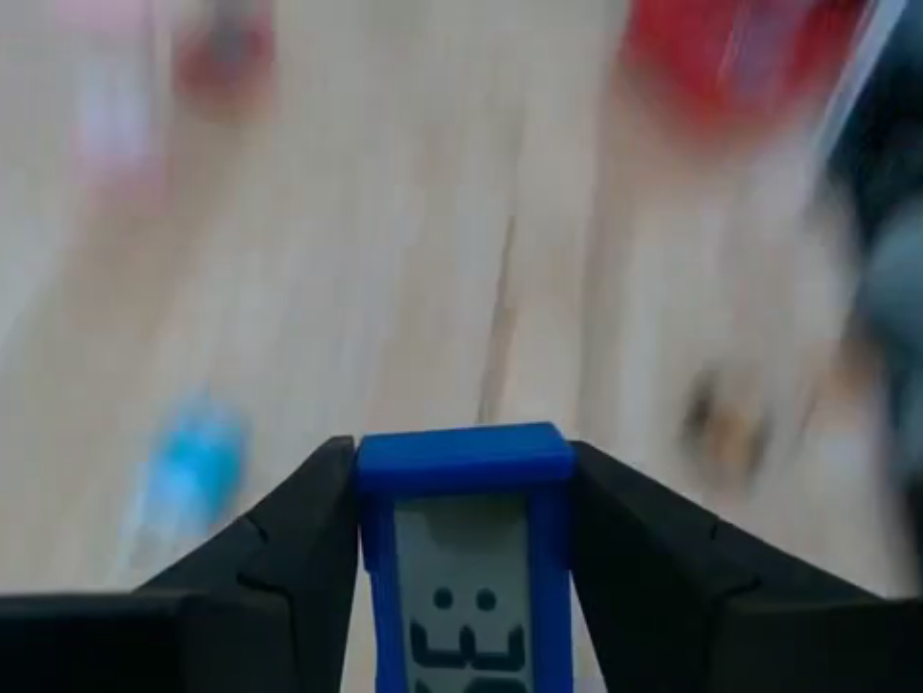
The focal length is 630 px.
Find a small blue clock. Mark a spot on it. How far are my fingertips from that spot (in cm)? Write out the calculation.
Where the fingertips would meet: pixel (457, 462), depth ≈ 11.0 cm
Small blue clock: pixel (464, 518), depth ≈ 9.3 cm
Forward = object depth − fingertip depth = 9.3 − 11.0 = -1.7 cm
Right of the fingertips ≈ 0.0 cm
Down from the fingertips ≈ 0.6 cm
Straight-line distance = √(forward² + right² + down²) = √((-1.7)² + 0.0² + 0.6²) = 1.8 cm
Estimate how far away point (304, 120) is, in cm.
32.4
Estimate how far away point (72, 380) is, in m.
0.233
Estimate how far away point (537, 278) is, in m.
0.319
